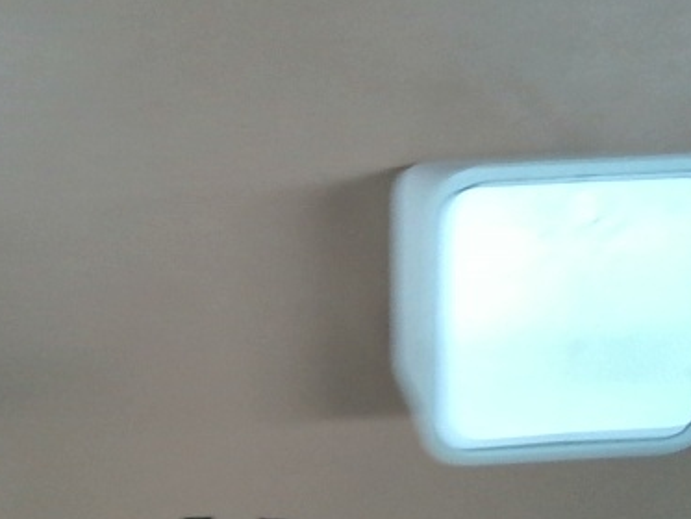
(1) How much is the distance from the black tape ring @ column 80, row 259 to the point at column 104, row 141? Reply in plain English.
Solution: I can't find the black tape ring in this picture.
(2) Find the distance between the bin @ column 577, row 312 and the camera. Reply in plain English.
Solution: 349 mm or so.
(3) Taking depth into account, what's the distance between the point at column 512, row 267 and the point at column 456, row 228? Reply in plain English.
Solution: Close to 33 mm.
